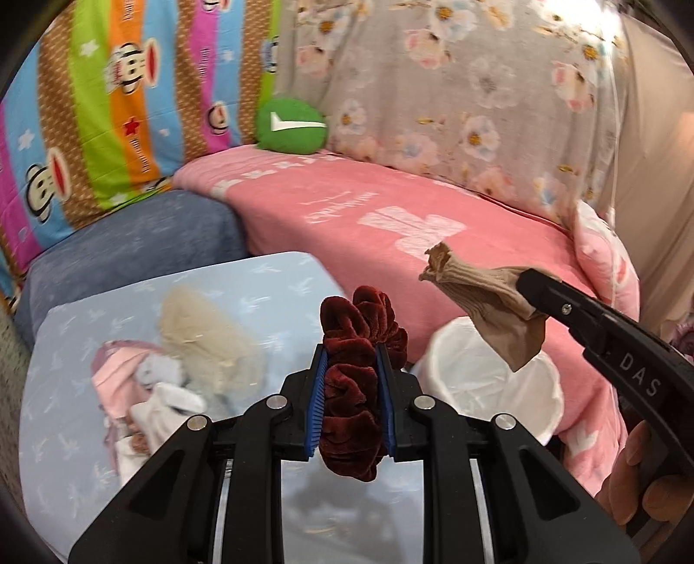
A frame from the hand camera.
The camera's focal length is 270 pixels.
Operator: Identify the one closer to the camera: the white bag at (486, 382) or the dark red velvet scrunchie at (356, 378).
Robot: dark red velvet scrunchie
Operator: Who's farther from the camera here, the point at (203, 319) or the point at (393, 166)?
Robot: point at (393, 166)
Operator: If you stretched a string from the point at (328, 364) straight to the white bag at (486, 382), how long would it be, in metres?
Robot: 0.500
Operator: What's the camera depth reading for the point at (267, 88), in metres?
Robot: 0.977
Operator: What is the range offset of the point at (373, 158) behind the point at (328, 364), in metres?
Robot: 1.030
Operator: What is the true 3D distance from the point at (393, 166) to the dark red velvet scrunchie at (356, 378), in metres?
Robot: 1.160
